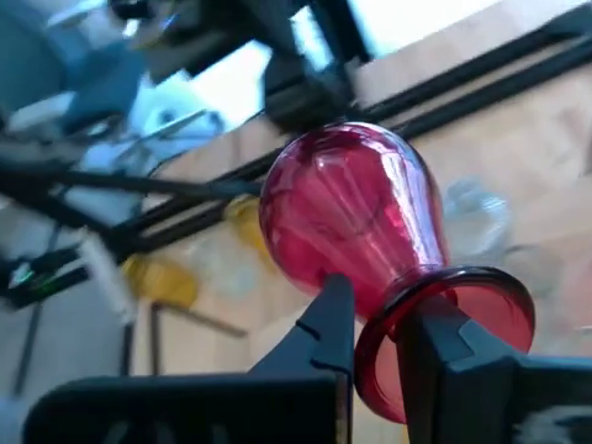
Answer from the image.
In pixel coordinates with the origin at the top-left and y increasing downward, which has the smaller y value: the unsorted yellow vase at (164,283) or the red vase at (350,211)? the red vase
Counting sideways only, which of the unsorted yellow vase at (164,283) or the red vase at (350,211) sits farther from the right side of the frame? the unsorted yellow vase
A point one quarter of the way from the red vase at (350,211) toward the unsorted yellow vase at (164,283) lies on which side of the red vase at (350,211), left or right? left
